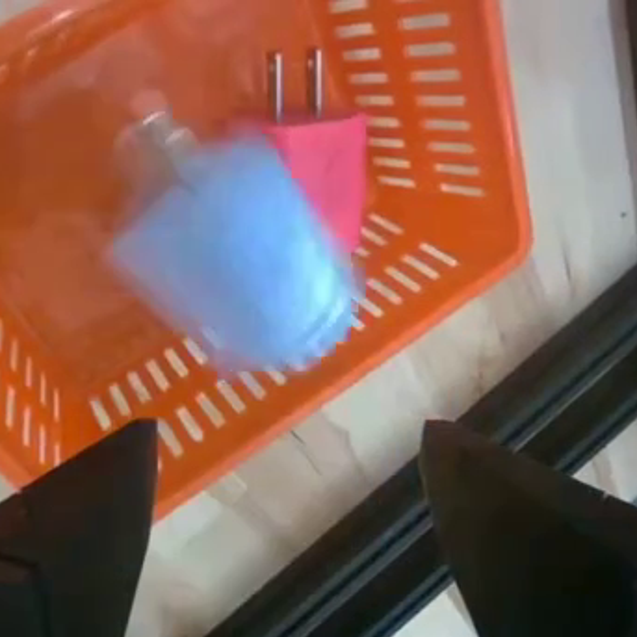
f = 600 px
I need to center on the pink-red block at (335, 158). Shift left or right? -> right
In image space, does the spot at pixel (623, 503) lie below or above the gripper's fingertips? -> below
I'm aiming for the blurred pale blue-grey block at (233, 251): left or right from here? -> left
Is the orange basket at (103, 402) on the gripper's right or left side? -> left
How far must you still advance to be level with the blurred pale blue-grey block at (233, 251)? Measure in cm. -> about 6.0 centimetres
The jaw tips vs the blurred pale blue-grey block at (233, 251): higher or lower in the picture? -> lower
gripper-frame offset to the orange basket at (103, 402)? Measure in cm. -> 5.2 centimetres left, 3.0 centimetres down, 7.6 centimetres forward
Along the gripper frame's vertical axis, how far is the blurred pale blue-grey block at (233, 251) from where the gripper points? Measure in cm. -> 2.2 centimetres up
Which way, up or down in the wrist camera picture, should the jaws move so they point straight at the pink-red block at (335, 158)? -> up
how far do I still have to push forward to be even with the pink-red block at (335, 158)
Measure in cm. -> about 7.6 centimetres
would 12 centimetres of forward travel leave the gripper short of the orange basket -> no
